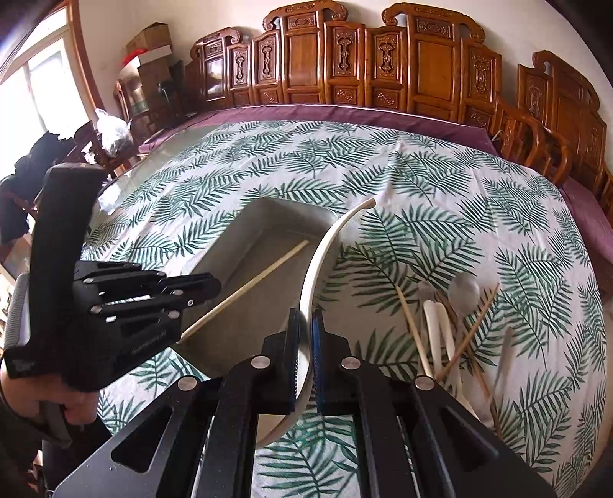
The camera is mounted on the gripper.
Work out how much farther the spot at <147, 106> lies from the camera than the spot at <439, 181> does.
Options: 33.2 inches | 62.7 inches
33.2 inches

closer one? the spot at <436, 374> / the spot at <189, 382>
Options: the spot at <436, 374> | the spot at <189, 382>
the spot at <189, 382>

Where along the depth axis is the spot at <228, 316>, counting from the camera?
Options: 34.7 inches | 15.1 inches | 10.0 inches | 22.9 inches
10.0 inches

